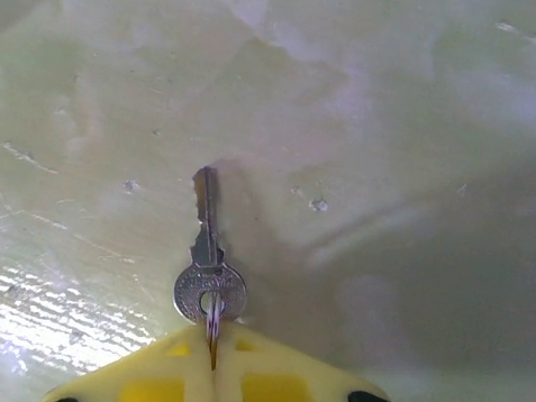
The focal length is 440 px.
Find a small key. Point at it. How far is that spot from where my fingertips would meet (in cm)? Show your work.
Where the fingertips would meet: pixel (212, 347), depth ≈ 9.3 cm
Small key: pixel (207, 276), depth ≈ 9.7 cm
Ahead = object depth − fingertip depth = 9.7 − 9.3 = 0.4 cm
Right of the fingertips ≈ -0.1 cm
Down from the fingertips ≈ -1.4 cm
Straight-line distance = √(ahead² + right² + down²) = √(0.4² + (-0.1)² + (-1.4)²) = 1.5 cm
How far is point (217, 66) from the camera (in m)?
0.101
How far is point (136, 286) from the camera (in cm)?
10.1
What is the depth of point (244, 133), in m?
0.099
